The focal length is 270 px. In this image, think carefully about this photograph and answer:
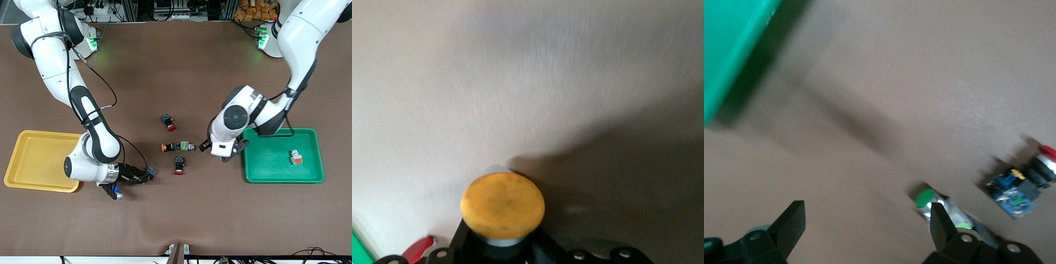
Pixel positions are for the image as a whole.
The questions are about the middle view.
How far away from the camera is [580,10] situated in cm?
8.6

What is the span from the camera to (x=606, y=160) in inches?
4.18

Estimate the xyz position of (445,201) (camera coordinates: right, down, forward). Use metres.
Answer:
(-0.063, 0.053, 0.199)

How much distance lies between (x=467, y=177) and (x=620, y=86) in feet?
0.367

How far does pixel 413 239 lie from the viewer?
0.281m

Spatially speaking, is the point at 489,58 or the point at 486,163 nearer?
the point at 489,58

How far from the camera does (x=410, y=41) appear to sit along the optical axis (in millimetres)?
140

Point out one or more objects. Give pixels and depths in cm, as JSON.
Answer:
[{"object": "round orange-yellow cap", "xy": [503, 205], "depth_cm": 11.8}]

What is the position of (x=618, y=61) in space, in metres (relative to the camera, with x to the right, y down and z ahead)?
(0.029, -0.023, 0.087)

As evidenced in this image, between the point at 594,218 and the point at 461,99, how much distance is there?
0.088m

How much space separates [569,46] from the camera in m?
0.093

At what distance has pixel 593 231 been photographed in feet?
0.417

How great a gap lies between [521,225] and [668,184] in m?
0.060

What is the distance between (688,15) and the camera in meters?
0.072

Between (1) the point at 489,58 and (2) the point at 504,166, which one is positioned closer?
(1) the point at 489,58

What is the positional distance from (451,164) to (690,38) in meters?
0.143

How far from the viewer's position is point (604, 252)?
5.09 inches

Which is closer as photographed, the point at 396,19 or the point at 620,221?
the point at 620,221
